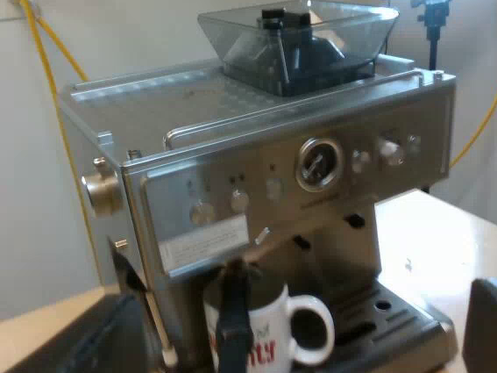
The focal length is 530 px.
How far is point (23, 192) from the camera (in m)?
1.138
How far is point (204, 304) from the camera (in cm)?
49.3
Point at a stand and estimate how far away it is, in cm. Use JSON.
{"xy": [434, 8], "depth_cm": 124.8}
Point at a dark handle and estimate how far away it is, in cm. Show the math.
Position in the image: (232, 324)
Endpoints: (216, 329), (251, 329)
Apparent span = 251 - 216 = 35 px
Actual span ≈ 2.5 cm
Depth = focal length · actual span / apparent span = 530 · 2.5 / 35 = 37.9 cm
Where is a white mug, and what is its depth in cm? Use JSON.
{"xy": [273, 337], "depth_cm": 49.2}
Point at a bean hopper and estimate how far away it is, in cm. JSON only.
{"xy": [294, 39], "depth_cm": 43.4}
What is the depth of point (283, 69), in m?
0.446
